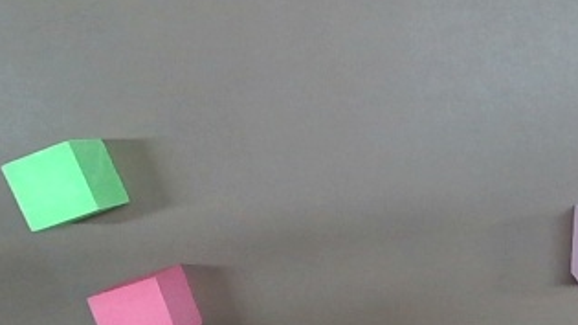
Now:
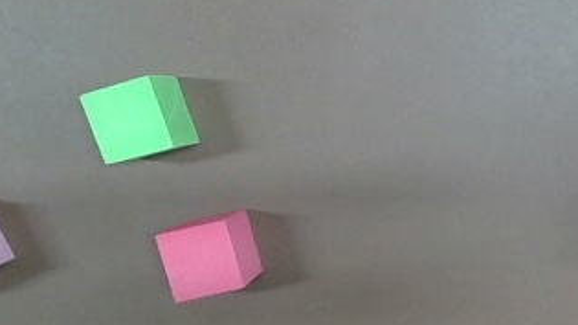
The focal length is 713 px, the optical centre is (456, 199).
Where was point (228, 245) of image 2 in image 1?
[161, 301]
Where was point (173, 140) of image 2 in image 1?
[98, 202]
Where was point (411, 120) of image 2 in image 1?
[337, 162]
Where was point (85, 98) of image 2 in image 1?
[7, 168]
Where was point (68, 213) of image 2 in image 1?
[4, 283]
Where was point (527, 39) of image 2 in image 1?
[443, 74]
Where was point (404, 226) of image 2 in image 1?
[339, 268]
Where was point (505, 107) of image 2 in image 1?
[428, 142]
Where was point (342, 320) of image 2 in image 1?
out of view
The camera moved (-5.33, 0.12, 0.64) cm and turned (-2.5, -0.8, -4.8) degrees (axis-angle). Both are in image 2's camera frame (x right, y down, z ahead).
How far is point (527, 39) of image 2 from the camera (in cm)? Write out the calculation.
Match in image 1: (443, 74)
Lens distortion: small
Without the rotation = (443, 74) rotated by (2.5, 0.8, 4.8) degrees = (465, 41)
Parallax in x = 465 - 527 = -62 px
Pixels from centre = 465 - 456 = 9 px
Depth = (focal length × move right - pixels from centre × move ahead) / parallax = (713 × (-5.33) - 9 × 0.64) / (-62) = (-3800.29 - 5.76) / (-62) = -3806.05 / (-62) = 61.4 cm
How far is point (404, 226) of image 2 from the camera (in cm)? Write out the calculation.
Match in image 1: (339, 268)
Lens distortion: small
Without the rotation = (339, 268) rotated by (2.5, 0.8, 4.8) degrees = (345, 227)
Parallax in x = 345 - 404 = -59 px
Pixels from centre = 345 - 456 = -111 px
Depth = (focal length × move right - pixels from centre × move ahead) / parallax = (713 × (-5.33) - (-111) × 0.64) / (-59) = (-3800.29 - (-71.04)) / (-59) = -3729.25 / (-59) = 63.2 cm
